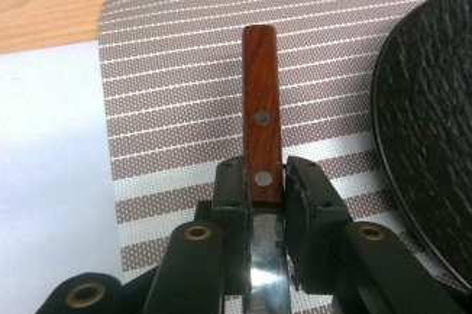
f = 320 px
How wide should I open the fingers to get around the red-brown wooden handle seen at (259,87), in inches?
0.5 in

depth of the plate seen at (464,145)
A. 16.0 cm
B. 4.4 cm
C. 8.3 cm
A

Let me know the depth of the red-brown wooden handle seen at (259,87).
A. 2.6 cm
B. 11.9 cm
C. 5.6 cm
B

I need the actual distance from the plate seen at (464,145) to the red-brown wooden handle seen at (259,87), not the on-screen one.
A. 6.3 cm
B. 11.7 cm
B

